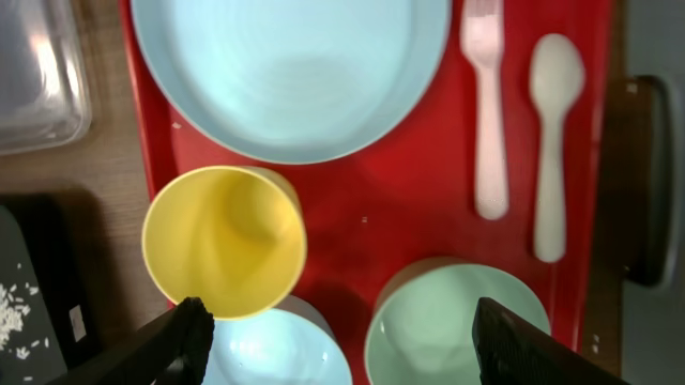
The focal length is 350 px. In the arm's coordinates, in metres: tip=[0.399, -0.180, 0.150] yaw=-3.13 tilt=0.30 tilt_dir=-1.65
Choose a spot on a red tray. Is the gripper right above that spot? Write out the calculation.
Red tray: pixel (386, 197)
Spot straight below the gripper: (335, 208)
Error right in the picture ≈ 0.037 m
Error up in the picture ≈ 0.008 m
Picture right, in the arm's axes = (cos(yaw), sin(yaw)) = (cos(-3.13), sin(-3.13)) = (-1.000, -0.012)
Picture up, in the arm's axes = (-sin(yaw), cos(yaw)) = (0.012, -1.000)
Move = error right · picture right + error up · picture up = 0.037 · (-1.000, -0.012) + 0.008 · (0.012, -1.000) = (-0.037, -0.008) m
New position = tip + move = (0.399, -0.180) + (-0.037, -0.008) = (0.362, -0.188) m
Distance to move = √((-0.037)² + (-0.008)²) = 0.038 m
Lined up (within 0.02 m)? 0.038 ≥ 0.02, so no
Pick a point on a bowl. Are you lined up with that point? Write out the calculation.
Bowl: pixel (225, 236)
Spot straight below the gripper: (335, 208)
Error right in the picture ≈ -0.072 m
Error up in the picture ≈ -0.016 m
Picture right, in the arm's axes = (cos(yaw), sin(yaw)) = (cos(-3.13), sin(-3.13)) = (-1.000, -0.012)
Picture up, in the arm's axes = (-sin(yaw), cos(yaw)) = (0.012, -1.000)
Move = error right · picture right + error up · picture up = -0.072 · (-1.000, -0.012) + (-0.016) · (0.012, -1.000) = (0.072, 0.017) m
New position = tip + move = (0.399, -0.180) + (0.072, 0.017) = (0.471, -0.163) m
Distance to move = √(0.072² + 0.017²) = 0.074 m
Lined up (within 0.02 m)? 0.074 ≥ 0.02, so no
